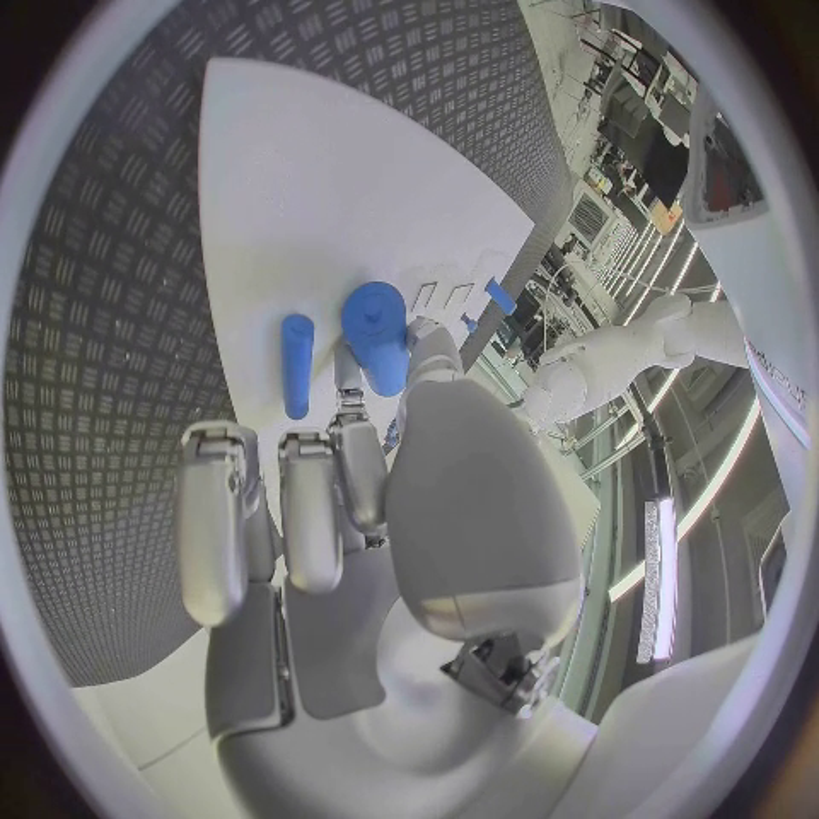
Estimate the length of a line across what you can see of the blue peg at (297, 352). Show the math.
Actual span ≈ 4.7 cm
Opposite edges: (297, 314), (297, 418)
Apparent span = 418 − 314 = 104 px
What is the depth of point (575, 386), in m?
0.331
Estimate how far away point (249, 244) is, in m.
0.060
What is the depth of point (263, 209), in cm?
5.6
